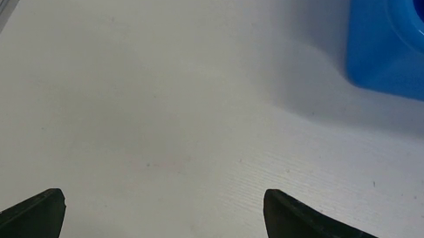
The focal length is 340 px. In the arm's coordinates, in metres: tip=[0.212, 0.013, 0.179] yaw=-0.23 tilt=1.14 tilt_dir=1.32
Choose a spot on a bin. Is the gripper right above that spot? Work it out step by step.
Bin: pixel (389, 32)
Spot straight below the gripper: (168, 222)
Offset right in the picture ~ 0.174 m
Offset up in the picture ~ 0.140 m
Picture right, in the arm's axes = (cos(yaw), sin(yaw)) = (cos(-0.23), sin(-0.23)) = (0.974, -0.228)
Picture up, in the arm's axes = (-sin(yaw), cos(yaw)) = (0.228, 0.974)
Move = offset right * picture right + offset up * picture up = 0.174 * (0.974, -0.228) + 0.140 * (0.228, 0.974) = (0.201, 0.097) m
New position = tip + move = (0.212, 0.013) + (0.201, 0.097) = (0.413, 0.110) m
Length of the move = sqrt(0.201**2 + 0.097**2) = 0.223 m
Lined up (within 0.02 m)? 0.223 >= 0.02, so no
